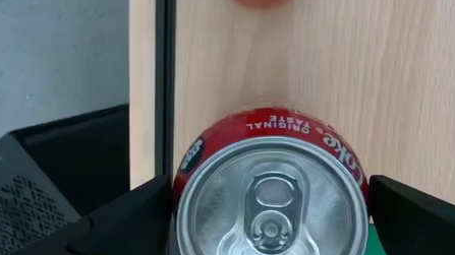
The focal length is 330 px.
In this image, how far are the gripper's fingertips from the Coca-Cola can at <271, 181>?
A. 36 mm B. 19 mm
B. 19 mm
